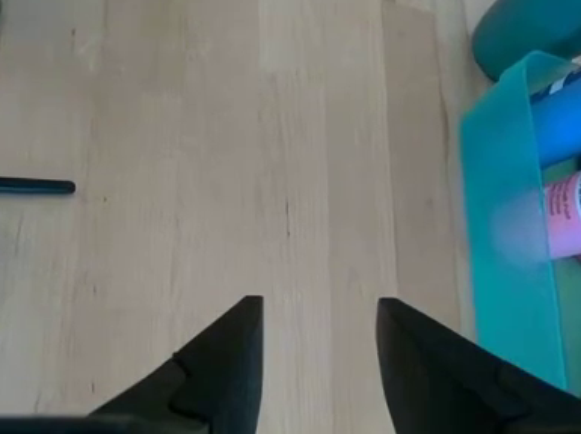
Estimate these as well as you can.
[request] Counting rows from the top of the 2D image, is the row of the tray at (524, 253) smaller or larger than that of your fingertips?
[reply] Smaller.
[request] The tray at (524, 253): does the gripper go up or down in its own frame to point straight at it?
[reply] Down.
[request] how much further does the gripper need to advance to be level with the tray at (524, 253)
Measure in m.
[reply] 0.169 metres.
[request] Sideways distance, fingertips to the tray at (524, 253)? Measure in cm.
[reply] 13.3 centimetres right.
